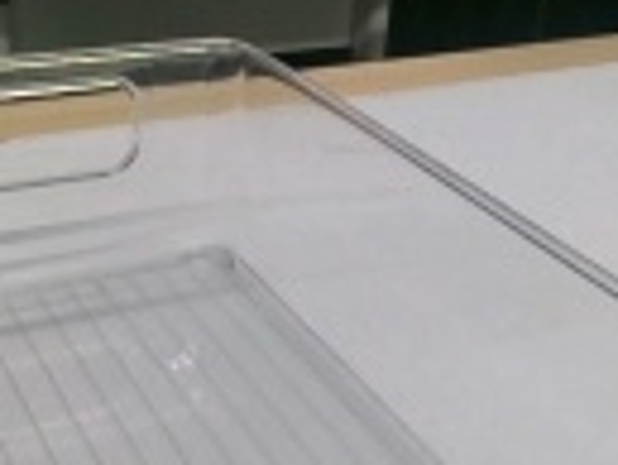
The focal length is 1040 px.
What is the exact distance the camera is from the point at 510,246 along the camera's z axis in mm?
238

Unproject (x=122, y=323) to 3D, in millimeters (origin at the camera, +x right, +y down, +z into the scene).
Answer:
(-59, 29, 326)

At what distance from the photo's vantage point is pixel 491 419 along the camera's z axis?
10.54 inches

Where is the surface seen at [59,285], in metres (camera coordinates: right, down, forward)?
(-0.084, 0.018, 0.345)

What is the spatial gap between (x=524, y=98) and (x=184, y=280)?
0.870 feet

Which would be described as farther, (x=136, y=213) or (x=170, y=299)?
(x=136, y=213)

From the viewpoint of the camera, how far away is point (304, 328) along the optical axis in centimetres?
33.3

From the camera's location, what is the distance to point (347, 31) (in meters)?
2.147

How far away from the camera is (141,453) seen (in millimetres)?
273

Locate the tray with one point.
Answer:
(26, 131)

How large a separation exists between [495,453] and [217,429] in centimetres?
7.4

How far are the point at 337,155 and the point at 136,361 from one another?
3.39 inches

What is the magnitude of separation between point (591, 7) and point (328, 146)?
1193 mm

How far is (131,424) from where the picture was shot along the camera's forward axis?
283 millimetres

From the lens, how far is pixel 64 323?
0.324 m

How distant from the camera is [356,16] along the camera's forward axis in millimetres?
2135
